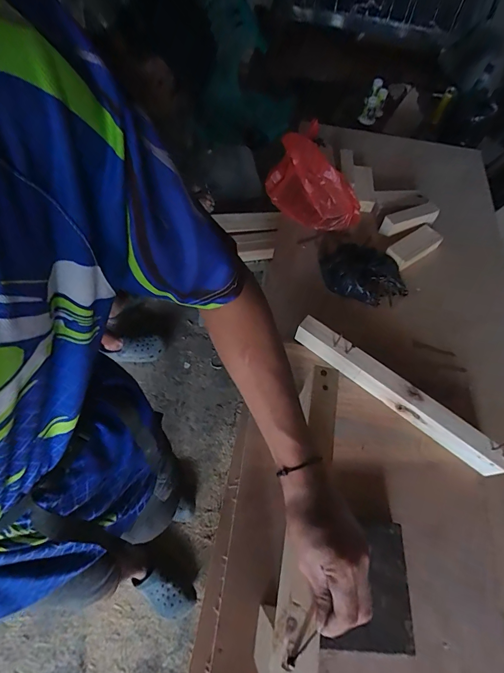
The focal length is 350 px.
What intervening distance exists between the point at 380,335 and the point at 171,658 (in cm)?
118.4

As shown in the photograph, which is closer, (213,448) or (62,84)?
(62,84)

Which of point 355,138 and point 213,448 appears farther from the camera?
point 213,448

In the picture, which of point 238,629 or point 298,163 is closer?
point 238,629

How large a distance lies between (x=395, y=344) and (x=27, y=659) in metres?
1.436

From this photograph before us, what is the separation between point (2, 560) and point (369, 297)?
75.0 centimetres

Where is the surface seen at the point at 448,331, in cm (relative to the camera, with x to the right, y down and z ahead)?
(42.4, -1.1, 74.6)

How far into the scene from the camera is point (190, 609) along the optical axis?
1.119 metres

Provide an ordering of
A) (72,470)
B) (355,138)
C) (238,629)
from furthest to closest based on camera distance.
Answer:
1. (355,138)
2. (238,629)
3. (72,470)

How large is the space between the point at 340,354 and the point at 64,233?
54.4 cm

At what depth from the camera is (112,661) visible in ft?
3.534

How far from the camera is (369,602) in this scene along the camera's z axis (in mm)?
322

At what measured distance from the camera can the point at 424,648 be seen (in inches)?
19.98

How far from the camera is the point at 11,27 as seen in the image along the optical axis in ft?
0.510

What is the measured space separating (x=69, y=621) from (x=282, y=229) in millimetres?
1453

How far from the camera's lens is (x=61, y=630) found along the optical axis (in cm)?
110.8

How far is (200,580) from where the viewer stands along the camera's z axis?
1.190 m

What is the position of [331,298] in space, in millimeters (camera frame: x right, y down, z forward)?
(184, -88, 800)

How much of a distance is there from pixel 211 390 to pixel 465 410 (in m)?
1.031

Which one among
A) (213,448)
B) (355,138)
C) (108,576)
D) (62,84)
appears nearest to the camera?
(62,84)

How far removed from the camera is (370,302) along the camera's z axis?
0.787 m

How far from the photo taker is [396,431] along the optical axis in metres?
0.654

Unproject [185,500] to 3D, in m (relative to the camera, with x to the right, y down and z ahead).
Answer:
(-0.234, 0.580, 1.222)
